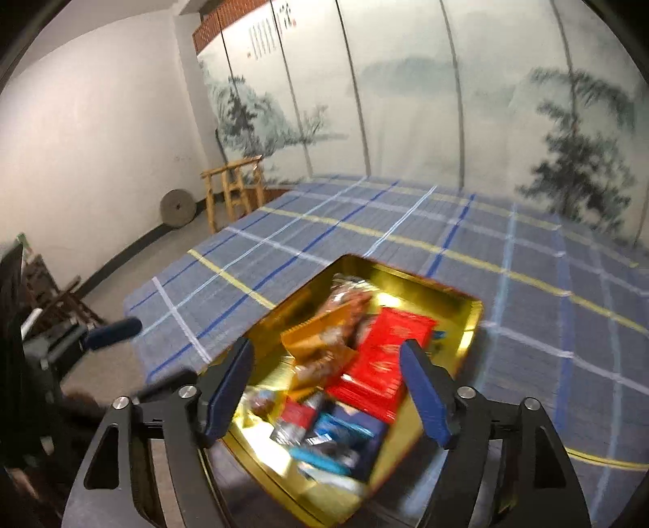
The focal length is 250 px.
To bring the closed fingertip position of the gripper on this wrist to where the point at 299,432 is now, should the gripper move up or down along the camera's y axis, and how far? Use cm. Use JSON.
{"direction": "down", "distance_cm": 7.9}

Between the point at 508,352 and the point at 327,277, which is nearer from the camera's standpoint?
the point at 508,352

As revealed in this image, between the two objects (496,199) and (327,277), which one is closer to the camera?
(327,277)

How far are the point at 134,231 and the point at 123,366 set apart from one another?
75.48 inches

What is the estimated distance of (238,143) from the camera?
177.0 centimetres

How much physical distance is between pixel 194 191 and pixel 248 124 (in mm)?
1590

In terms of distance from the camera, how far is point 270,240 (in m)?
0.47

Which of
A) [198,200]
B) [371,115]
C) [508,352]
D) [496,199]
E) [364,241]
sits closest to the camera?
[508,352]

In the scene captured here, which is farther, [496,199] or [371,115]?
[371,115]

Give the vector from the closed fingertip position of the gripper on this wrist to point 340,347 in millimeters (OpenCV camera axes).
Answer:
(10, 19, 57)

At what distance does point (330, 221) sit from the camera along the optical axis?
1.620 feet

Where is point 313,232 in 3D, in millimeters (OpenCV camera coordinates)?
(-23, -81, 468)

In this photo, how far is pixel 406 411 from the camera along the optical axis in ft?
0.61

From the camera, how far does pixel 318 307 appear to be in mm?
295

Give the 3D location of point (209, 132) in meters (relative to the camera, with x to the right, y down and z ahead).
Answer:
(-1.454, -1.776, 2.503)

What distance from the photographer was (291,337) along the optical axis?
0.17 metres

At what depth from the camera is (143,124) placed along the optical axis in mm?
1877

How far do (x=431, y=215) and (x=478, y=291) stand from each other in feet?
0.72

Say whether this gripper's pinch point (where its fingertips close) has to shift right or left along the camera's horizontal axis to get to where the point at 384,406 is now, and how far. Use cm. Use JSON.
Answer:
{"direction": "right", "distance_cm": 4.3}

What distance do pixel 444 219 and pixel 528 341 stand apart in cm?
28.7

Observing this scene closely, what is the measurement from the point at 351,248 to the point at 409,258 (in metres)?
0.10

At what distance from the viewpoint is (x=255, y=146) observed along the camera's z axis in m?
1.69

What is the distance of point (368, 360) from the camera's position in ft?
0.64

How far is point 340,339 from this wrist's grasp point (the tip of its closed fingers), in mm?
60

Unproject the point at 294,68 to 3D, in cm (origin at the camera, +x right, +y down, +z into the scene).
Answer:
(-18.0, -120.2, 107.5)

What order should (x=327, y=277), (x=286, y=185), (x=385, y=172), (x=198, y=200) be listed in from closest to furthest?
(x=327, y=277) < (x=385, y=172) < (x=286, y=185) < (x=198, y=200)

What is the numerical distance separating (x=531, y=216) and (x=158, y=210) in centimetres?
330.0
